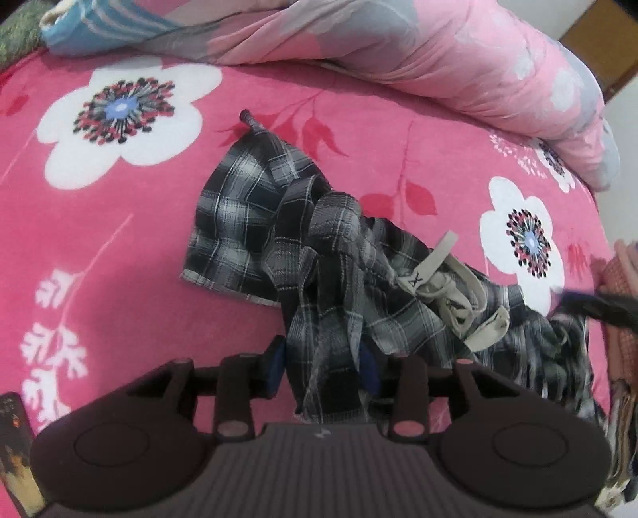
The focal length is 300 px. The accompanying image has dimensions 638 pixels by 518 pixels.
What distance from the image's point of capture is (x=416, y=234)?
0.315 metres

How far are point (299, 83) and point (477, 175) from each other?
0.294 metres

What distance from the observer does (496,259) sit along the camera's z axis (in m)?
0.352

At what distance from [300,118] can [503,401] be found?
34.4 centimetres

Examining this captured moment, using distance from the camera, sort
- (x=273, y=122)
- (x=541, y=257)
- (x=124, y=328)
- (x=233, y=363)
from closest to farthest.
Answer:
(x=233, y=363) → (x=124, y=328) → (x=273, y=122) → (x=541, y=257)

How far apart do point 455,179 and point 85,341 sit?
0.462 metres

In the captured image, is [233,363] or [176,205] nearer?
[233,363]

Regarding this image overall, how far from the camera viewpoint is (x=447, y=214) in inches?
13.57

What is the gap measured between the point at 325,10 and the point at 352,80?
0.471 feet

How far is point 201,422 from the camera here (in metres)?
0.180

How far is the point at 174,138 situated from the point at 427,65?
340mm

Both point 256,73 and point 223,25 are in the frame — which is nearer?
point 223,25

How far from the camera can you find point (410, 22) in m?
0.262

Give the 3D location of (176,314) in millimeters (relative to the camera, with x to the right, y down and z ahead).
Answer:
(-113, 36, 209)

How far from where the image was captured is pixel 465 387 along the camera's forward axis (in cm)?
7.5

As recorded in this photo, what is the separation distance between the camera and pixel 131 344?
0.617 feet

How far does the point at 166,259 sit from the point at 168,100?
204 mm

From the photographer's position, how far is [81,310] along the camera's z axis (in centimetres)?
18.0

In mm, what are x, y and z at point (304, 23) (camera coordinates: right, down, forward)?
(-21, -286, 262)

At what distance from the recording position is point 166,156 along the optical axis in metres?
0.252

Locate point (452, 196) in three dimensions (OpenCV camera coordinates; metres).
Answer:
(0.171, -0.095, 0.361)

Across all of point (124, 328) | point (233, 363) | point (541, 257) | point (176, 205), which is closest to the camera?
point (233, 363)

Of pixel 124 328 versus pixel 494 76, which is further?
pixel 494 76
